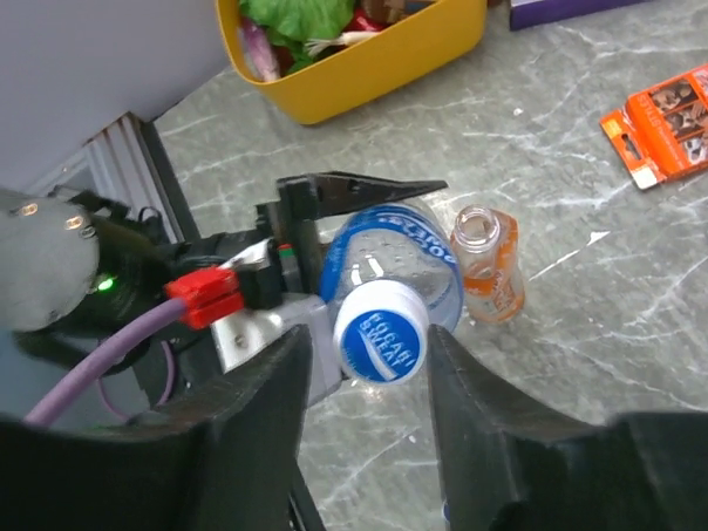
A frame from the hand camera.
If you pan a magnifier upward starting at the photo's bottom edge, which of the blue-and-white cap near (381,334) or the blue-labelled bottle near (399,252) does it pass over first? the blue-and-white cap
Seen by the camera, which item is not farther right, the blue-and-white cap near (381,334) or the orange bottle near (489,267)? the blue-and-white cap
In an unaltered print of this photo, which half, right or left, should you tell a friend to check for the orange bottle near (489,267)? right
If the camera moved only as far as the blue-and-white cap near (381,334) is away, would it still fall short of the orange bottle near (489,267)? yes
If the image is covered over from the bottom upward, is the blue-labelled bottle near (399,252) hidden before the blue-and-white cap near (381,334)? no
If I tell someone to run a cable straight from the camera to one object, which needs less cable, the blue-and-white cap near (381,334) or the orange bottle near (489,267)? the blue-and-white cap
